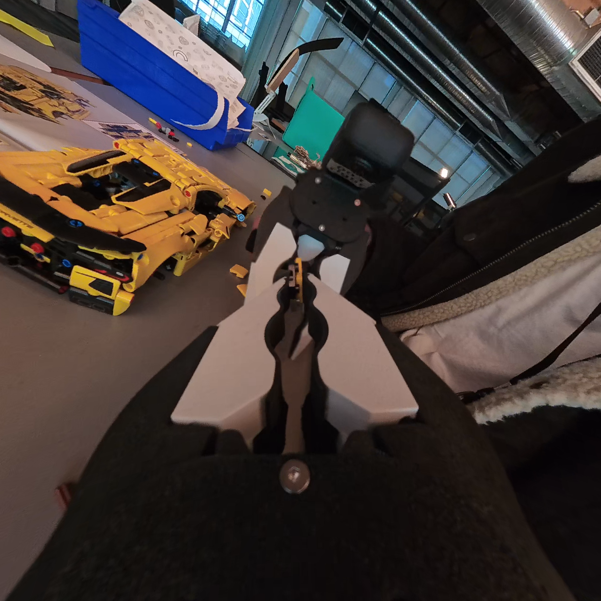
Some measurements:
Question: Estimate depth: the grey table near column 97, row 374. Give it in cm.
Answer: 14.2 cm.

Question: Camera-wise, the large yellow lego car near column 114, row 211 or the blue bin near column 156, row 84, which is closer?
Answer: The large yellow lego car.

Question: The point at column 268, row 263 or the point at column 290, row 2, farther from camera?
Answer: The point at column 290, row 2.

